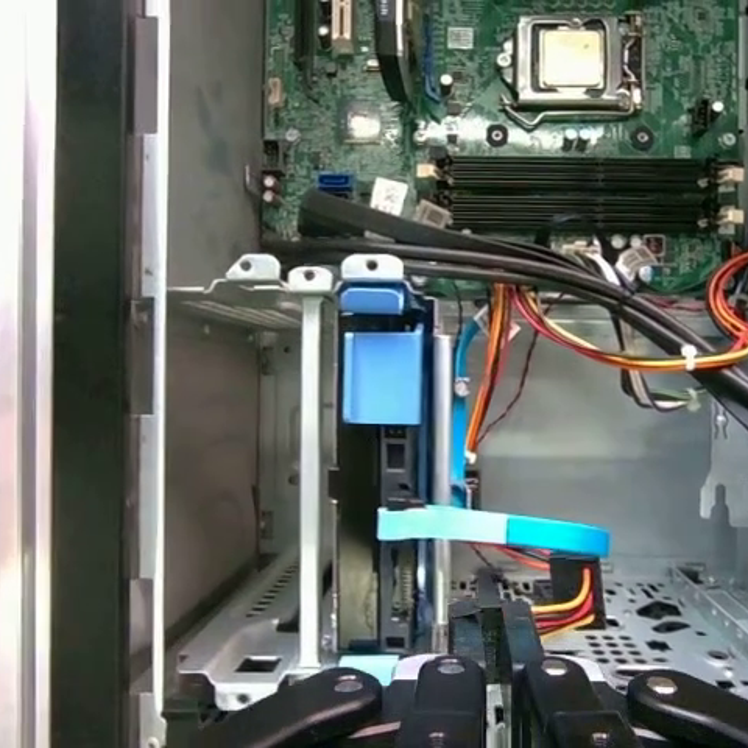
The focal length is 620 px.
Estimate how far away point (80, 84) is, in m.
0.16
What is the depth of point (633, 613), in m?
0.28
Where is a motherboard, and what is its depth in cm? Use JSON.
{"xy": [569, 125], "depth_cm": 31.8}
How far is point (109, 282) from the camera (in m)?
0.16
